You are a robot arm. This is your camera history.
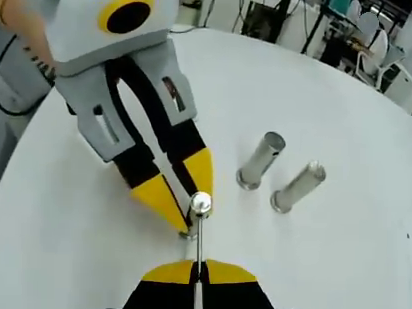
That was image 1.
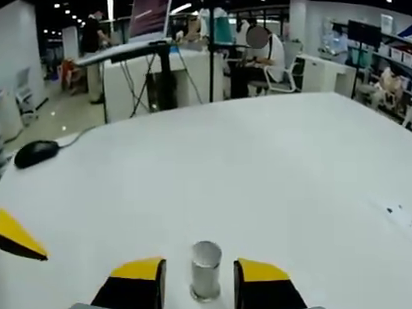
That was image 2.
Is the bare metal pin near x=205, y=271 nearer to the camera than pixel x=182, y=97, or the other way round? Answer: The nearer one is the bare metal pin near x=205, y=271.
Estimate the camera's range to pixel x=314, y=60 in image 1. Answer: Looks like 19.1 inches.
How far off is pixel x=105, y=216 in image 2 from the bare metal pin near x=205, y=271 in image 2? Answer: Around 6.3 inches, point to point.
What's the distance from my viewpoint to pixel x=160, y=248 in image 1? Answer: I'd estimate 6.2 inches.
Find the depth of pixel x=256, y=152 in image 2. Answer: That's 13.6 inches.
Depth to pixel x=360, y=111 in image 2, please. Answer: Roughly 24.2 inches from the viewpoint.
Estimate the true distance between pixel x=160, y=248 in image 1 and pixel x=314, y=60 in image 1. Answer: It comes to 22.7 inches.
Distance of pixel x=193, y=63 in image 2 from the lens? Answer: It's roughly 73.6 inches from the lens.
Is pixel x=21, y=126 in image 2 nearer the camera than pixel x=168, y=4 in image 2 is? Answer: no
